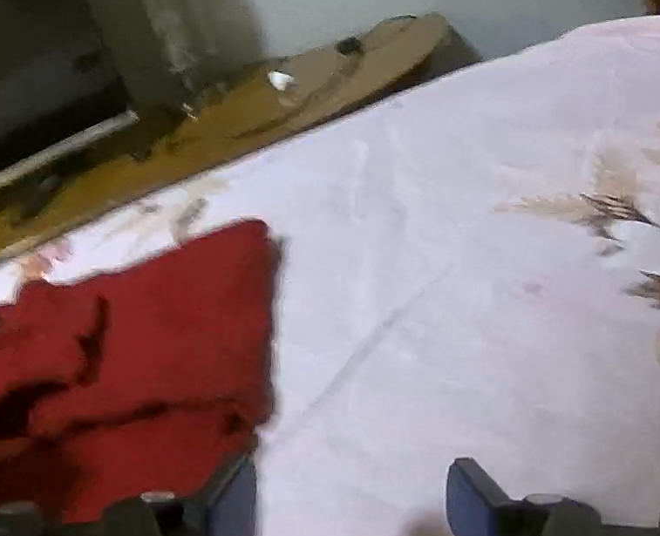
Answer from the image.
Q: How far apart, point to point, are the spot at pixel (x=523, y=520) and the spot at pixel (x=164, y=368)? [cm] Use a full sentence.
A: Between the spot at pixel (x=523, y=520) and the spot at pixel (x=164, y=368), the distance is 24.2 centimeters.
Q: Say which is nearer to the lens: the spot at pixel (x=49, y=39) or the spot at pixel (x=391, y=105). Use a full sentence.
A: When the spot at pixel (x=49, y=39) and the spot at pixel (x=391, y=105) are compared by distance to the camera, the closer is the spot at pixel (x=391, y=105).
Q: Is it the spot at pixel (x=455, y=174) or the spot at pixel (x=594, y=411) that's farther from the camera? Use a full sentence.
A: When the spot at pixel (x=455, y=174) and the spot at pixel (x=594, y=411) are compared by camera distance, the farther is the spot at pixel (x=455, y=174).
